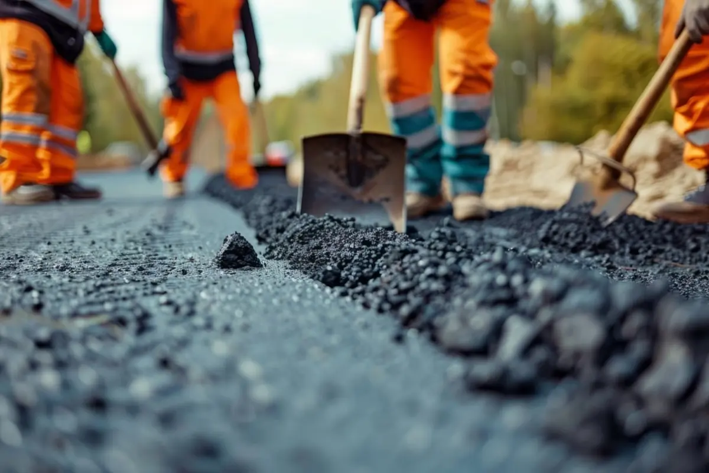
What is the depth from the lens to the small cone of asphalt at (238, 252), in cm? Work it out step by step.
Edges: (214, 261), (260, 261)
Real size across the line of sight ≈ 13.1 cm
Size in pixels = 260 - 214 = 46 px
Focal length ≈ 520 px
Distance from the camera = focal length × real size / size in pixels = 520 × 13.1 / 46 = 148.1 cm
